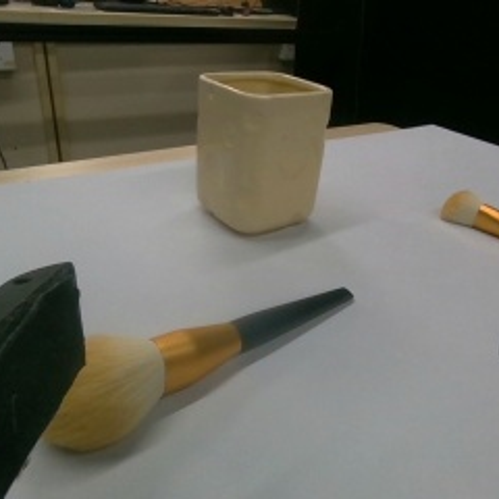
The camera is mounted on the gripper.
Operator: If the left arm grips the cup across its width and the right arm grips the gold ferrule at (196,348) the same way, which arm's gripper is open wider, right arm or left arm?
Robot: left arm
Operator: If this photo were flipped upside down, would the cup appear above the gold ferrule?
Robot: no
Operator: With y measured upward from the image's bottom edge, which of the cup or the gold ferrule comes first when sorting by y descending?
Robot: the cup
